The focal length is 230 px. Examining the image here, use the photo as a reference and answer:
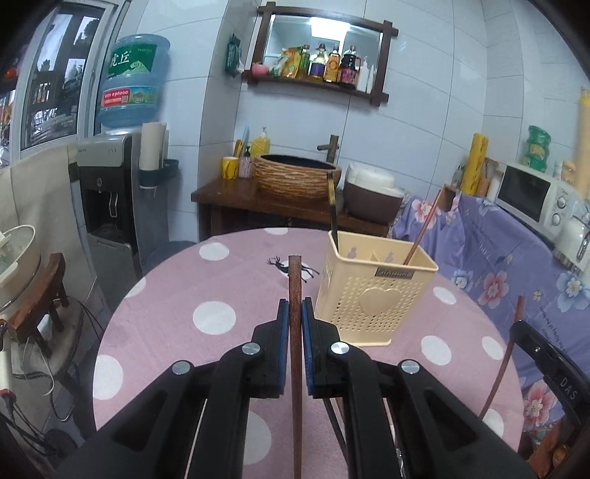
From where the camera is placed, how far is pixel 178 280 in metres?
0.377

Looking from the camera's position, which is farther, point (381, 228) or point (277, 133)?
point (277, 133)

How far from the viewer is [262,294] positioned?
1.280 feet

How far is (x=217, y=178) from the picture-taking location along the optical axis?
40.79 inches

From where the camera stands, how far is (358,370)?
62mm

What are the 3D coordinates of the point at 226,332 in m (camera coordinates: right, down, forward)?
(-0.100, 0.124, 0.301)

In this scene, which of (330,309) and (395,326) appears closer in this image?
(330,309)

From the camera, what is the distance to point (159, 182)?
673 mm

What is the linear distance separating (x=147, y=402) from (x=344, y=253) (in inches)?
11.21

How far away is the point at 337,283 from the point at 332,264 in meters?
0.023

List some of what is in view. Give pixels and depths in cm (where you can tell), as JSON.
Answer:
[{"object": "cream utensil basket", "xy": [372, 295], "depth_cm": 26.0}, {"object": "pot", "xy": [22, 265]}, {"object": "black chopstick", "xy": [332, 206], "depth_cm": 27.1}, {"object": "water dispenser", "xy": [107, 192]}, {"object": "pink dotted table", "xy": [214, 287], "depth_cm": 38.0}, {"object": "woven basin", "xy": [295, 177], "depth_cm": 79.5}]

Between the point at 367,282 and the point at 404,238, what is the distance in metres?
0.651

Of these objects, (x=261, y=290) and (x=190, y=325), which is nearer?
(x=190, y=325)

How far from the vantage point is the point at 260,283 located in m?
0.416

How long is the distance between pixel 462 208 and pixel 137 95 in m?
1.532

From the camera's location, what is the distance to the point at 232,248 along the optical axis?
504 mm

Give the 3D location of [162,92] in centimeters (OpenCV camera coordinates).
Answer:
(-56.3, -65.5, 66.1)

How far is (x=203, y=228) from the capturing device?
97.7 cm
